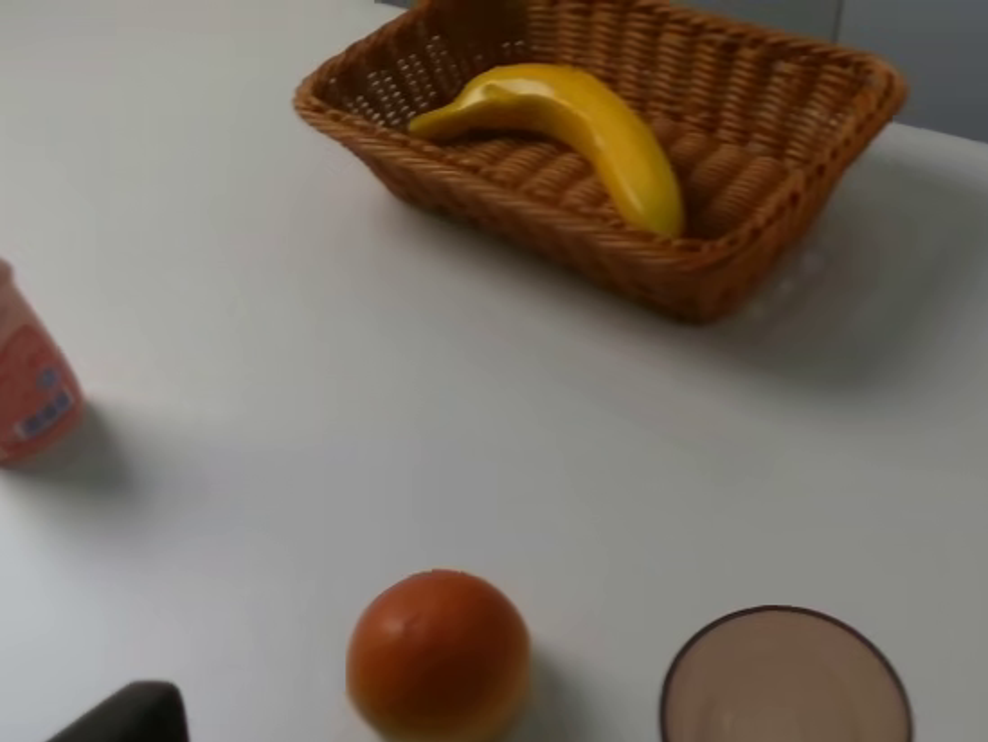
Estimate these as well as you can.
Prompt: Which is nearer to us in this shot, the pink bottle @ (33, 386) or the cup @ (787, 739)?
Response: cup

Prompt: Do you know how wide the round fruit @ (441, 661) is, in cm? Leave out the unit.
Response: 6.4

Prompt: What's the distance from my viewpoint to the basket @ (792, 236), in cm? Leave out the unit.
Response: 55.2

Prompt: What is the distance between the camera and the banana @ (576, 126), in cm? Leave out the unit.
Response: 60.1

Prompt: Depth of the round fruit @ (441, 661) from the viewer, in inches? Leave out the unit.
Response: 14.5

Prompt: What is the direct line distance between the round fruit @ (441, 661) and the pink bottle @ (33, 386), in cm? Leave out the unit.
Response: 25.5

